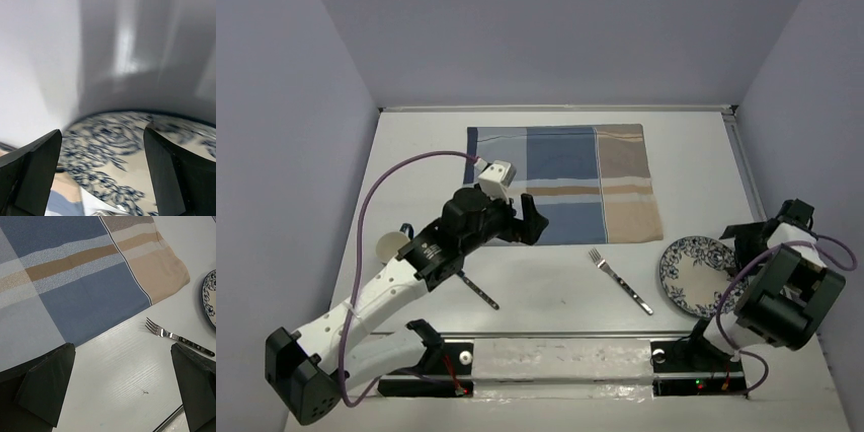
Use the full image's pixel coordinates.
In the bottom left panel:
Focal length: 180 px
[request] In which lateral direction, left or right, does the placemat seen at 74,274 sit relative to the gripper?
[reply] left
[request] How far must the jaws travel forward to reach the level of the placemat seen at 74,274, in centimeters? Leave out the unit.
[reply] 22.9
